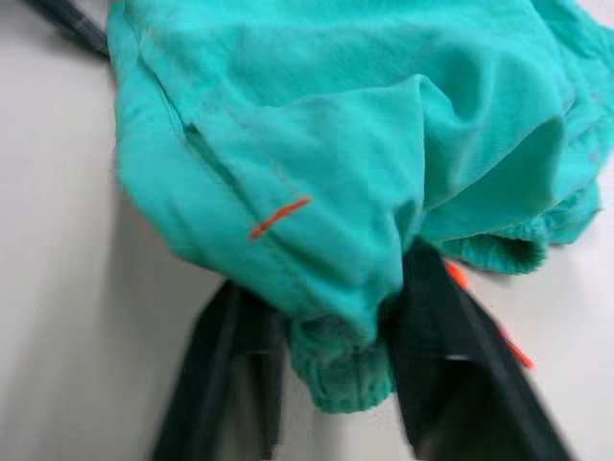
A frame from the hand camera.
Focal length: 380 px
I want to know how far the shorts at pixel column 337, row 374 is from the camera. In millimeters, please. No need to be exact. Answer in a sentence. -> The shorts at pixel column 337, row 374 are at a depth of 79 millimetres.
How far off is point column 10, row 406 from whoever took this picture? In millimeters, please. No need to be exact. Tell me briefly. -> The depth of point column 10, row 406 is 103 millimetres.
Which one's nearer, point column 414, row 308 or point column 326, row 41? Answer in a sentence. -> Measured from the camera, the closer of point column 414, row 308 and point column 326, row 41 is point column 414, row 308.
